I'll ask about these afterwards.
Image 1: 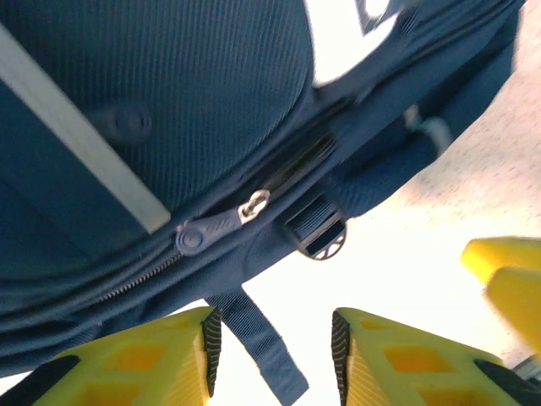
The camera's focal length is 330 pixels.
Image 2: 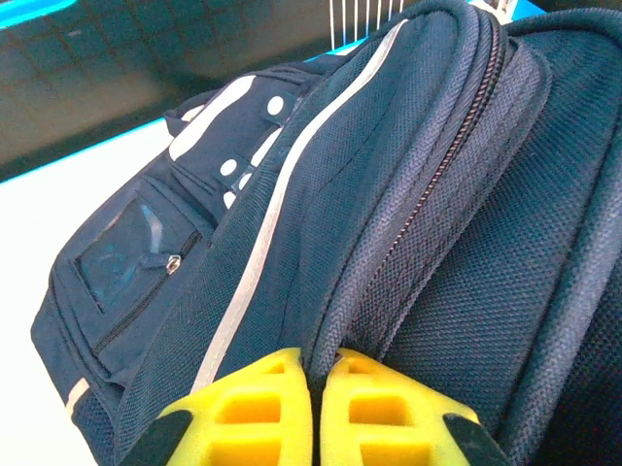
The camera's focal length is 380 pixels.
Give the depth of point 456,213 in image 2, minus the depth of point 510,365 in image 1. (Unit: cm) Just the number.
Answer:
-31.5
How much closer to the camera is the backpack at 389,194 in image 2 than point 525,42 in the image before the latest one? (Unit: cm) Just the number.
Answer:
24.7
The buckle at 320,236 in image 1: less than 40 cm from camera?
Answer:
yes
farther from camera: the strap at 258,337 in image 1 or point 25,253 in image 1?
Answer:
strap at 258,337 in image 1
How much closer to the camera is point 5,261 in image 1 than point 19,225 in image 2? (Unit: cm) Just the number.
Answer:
31.2
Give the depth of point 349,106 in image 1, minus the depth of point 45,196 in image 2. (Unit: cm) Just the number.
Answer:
-25.2
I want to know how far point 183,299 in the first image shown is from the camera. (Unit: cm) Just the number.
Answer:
15.2
